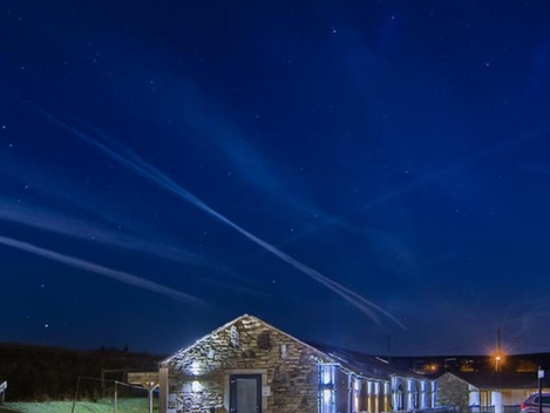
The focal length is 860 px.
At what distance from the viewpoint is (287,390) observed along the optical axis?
31.3 meters

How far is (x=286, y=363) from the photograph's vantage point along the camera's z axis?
104 feet

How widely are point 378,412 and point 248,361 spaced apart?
9.46 meters

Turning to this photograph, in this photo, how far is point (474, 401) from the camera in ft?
258

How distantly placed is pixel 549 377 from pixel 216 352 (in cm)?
5108

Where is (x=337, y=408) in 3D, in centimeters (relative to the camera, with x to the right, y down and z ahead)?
(232, 751, 3187)

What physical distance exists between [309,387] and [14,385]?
37.8m

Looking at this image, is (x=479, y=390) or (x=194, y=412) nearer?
(x=194, y=412)

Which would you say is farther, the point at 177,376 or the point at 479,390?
the point at 479,390

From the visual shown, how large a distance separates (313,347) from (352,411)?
432 cm

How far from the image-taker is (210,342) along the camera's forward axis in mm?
32972

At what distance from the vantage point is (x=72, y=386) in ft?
205

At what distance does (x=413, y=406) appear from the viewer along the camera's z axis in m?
51.6

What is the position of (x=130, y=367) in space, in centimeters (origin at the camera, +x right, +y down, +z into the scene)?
(-1186, 1335, 7256)

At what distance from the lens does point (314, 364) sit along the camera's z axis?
103ft

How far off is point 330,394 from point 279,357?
230 cm

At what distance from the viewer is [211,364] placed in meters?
32.8

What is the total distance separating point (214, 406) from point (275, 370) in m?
2.75

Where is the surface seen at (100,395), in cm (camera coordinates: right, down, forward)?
(-960, 1048, 4866)

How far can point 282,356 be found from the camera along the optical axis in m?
31.8

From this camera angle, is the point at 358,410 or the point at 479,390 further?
the point at 479,390
